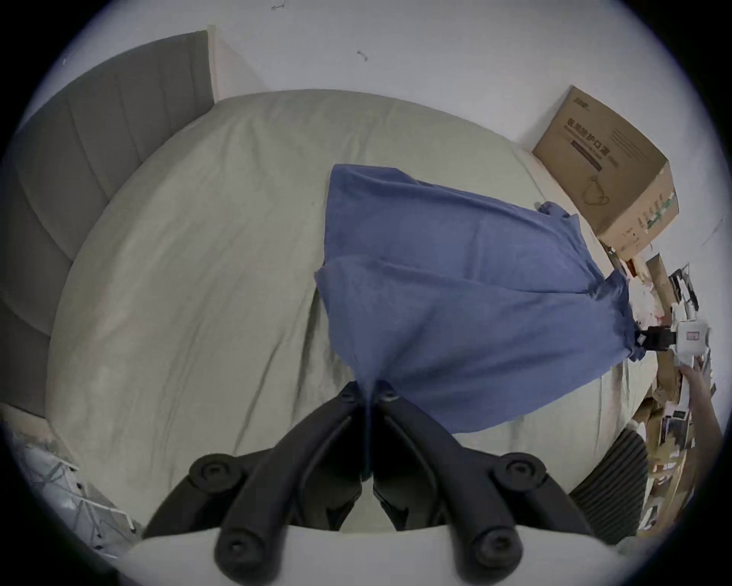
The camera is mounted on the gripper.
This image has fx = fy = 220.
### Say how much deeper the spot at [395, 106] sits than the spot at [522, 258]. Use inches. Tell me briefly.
It's 11.2 inches farther away.

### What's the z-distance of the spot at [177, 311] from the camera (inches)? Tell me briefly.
That's 6.7 inches.

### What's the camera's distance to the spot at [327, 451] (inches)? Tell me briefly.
Somewhere near 2.3 inches.

